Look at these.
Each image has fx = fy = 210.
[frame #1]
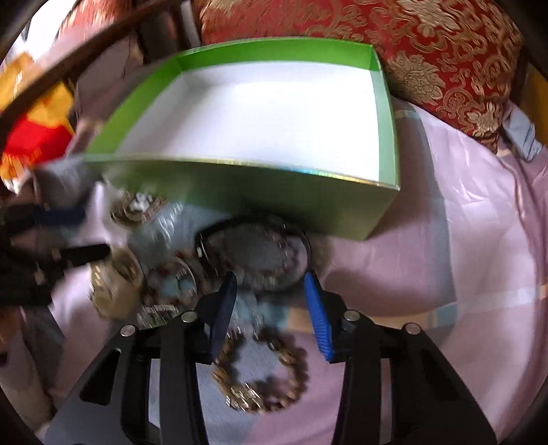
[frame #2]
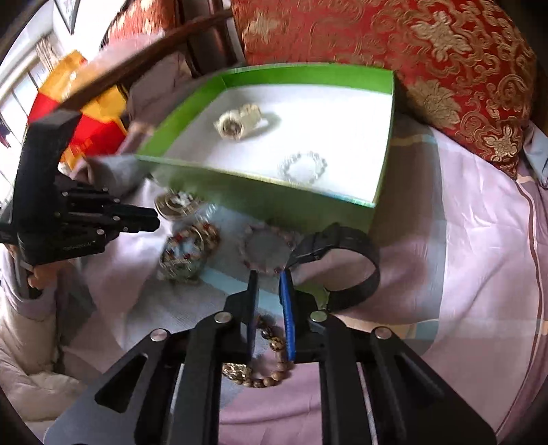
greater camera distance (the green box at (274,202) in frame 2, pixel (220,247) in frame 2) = pixel (220,247) in frame 2
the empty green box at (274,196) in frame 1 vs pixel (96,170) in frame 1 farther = pixel (96,170) in frame 1
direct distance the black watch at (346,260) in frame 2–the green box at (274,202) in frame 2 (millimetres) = 73
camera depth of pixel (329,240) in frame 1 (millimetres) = 147
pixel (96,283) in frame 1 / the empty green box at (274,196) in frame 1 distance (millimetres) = 188
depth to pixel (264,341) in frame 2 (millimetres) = 146
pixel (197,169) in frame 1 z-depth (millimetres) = 113
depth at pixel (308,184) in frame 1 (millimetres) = 98
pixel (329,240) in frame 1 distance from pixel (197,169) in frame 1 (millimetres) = 101
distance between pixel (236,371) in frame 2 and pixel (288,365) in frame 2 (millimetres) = 40
